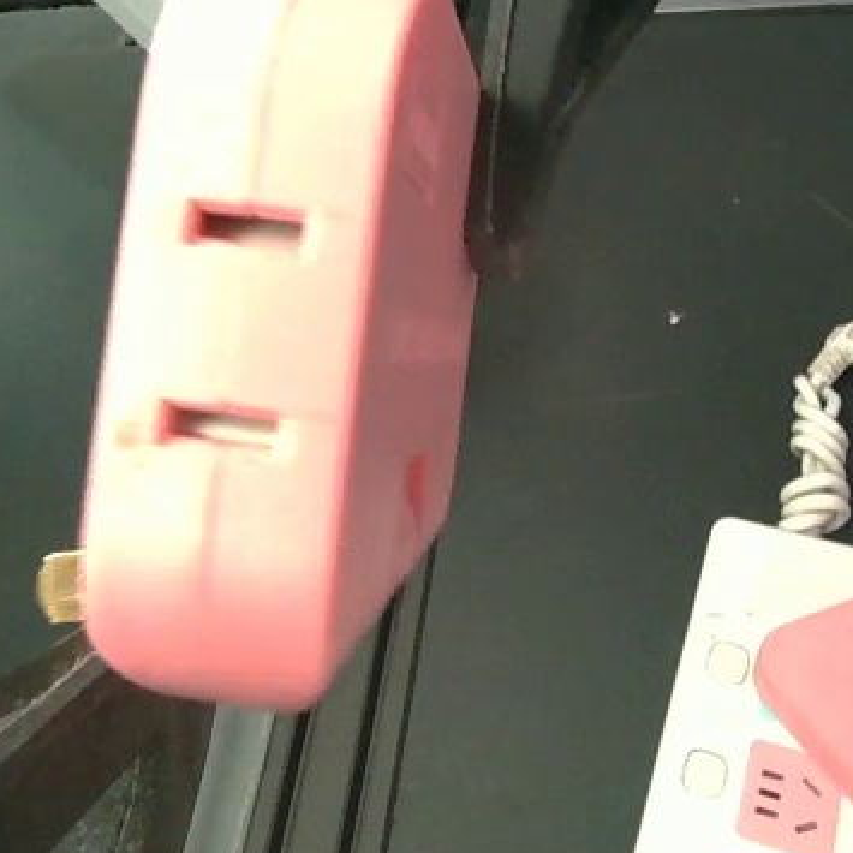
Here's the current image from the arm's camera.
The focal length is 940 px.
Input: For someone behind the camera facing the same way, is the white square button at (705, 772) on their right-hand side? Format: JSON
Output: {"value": "yes"}
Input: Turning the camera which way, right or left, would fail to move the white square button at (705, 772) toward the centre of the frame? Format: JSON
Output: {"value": "left"}
